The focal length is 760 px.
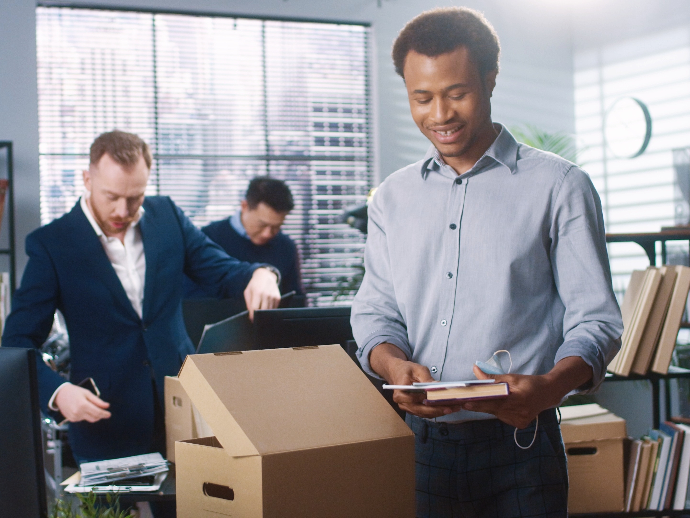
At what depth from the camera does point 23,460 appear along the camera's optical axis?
1.17 meters

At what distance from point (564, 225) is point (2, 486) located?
107 cm

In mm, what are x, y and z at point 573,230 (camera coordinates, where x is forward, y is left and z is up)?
(1413, -415, 52)

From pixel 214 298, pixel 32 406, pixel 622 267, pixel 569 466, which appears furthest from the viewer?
pixel 622 267

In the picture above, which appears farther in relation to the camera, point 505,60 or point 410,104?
point 505,60

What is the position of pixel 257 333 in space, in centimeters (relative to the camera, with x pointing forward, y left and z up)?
(192, 22, -19)

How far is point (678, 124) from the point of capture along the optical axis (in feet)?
14.9

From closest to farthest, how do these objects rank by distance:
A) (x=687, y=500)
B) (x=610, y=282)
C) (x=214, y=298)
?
(x=610, y=282) < (x=214, y=298) < (x=687, y=500)

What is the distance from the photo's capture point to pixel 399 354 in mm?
1489

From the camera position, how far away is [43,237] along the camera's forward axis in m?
2.31

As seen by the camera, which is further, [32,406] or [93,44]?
[93,44]

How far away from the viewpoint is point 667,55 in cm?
465

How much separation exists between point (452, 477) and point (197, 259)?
4.85 ft

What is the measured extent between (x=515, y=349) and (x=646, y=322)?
1.35 meters

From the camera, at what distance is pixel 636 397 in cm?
459

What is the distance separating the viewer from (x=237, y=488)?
1093 mm

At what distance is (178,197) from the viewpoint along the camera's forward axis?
4.75 metres

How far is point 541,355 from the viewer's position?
1.43 m

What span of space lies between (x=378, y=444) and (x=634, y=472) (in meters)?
1.76

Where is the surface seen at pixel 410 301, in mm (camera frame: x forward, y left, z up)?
(1543, -132, -87)

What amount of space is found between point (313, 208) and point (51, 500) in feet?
9.56

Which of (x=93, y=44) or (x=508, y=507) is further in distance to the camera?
(x=93, y=44)

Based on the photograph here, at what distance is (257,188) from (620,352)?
6.87 feet
